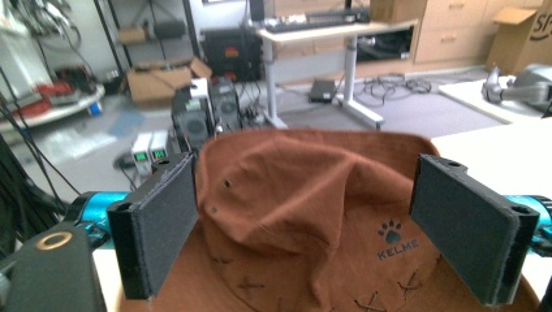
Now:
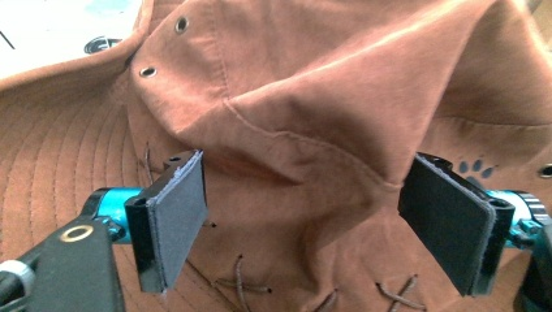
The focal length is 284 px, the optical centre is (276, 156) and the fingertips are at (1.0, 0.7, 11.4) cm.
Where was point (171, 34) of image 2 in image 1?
[222, 189]
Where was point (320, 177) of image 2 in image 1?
[307, 248]
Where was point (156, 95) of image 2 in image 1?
[223, 223]
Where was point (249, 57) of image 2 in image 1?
[263, 194]
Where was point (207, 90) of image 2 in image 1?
[246, 214]
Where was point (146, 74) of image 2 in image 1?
[214, 212]
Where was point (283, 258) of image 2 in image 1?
[301, 294]
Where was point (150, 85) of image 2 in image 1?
[217, 217]
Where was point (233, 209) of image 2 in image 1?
[272, 275]
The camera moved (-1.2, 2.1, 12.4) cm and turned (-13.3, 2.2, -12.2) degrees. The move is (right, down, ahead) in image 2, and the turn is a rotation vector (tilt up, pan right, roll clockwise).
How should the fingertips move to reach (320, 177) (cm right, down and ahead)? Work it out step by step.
Same point in image 1: (307, 248)
Lens distortion: small
Without the rotation = (307, 248) rotated by (13.3, -2.2, 12.2) degrees = (283, 182)
Disparity in x = 283 - 320 = -37 px
Pixels from centre = 283 - 276 = 7 px
Depth = (focal length * move right - pixels from centre * move ahead) / disparity = (284 * (-1.2) - 7 * 12.4) / (-37) = (-340.8 - 86.8) / (-37) = -427.6 / (-37) = 11.6 cm
Right of the camera = (x - centre x) * depth / focal length = (320 - 276) * 11.6 / 284 = 1.8 cm
Down from the camera = (y - centre y) * depth / focal length = (177 - 156) * 11.6 / 284 = 0.9 cm
Offset = (right, down, depth) - fingertips = (1.8, 0.9, 11.6) - (1.0, 0.7, 11.4) = (0.8, 0.2, 0.2) cm
Between the fingers? yes
